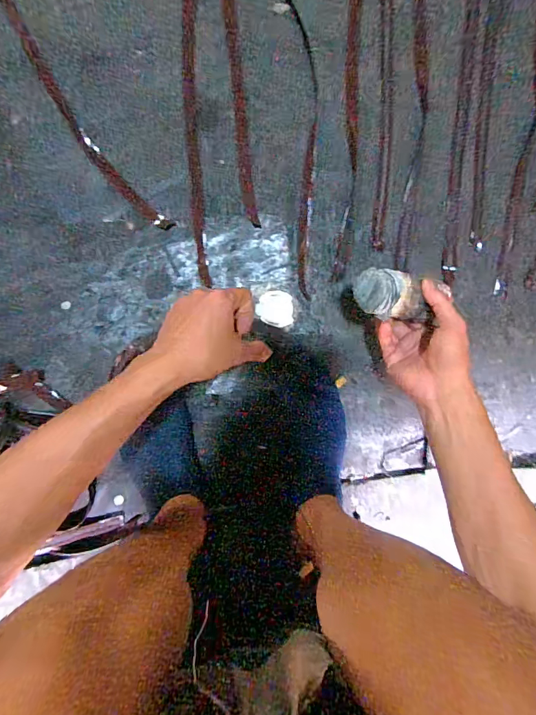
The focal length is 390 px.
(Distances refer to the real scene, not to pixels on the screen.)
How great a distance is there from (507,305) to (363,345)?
0.694ft

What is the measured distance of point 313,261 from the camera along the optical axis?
534 millimetres

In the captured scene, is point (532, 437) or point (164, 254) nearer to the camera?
point (164, 254)

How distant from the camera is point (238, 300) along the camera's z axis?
402 mm

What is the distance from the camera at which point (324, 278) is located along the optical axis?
21.22 inches

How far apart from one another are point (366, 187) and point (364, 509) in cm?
45.5

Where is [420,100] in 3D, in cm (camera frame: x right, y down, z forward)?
(21.0, -35.6, 50.5)

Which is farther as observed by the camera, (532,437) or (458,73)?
(532,437)

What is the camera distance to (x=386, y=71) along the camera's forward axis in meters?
0.502

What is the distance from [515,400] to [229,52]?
631 mm

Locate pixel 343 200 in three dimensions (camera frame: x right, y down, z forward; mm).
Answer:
(104, -221, 523)

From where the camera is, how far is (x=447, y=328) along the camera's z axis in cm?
42.4

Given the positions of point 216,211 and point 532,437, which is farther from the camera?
point 532,437

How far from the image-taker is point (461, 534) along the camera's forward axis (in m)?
0.386

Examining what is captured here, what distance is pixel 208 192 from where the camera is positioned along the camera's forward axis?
1.675ft

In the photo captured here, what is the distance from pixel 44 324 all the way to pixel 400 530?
56.6 centimetres

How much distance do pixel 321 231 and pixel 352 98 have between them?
0.607 ft

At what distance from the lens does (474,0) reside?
19.06 inches

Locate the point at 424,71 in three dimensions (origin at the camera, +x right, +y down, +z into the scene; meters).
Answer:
(0.215, -0.394, 0.499)

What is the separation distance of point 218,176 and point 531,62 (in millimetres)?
443

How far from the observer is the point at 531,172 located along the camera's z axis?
1.679 ft
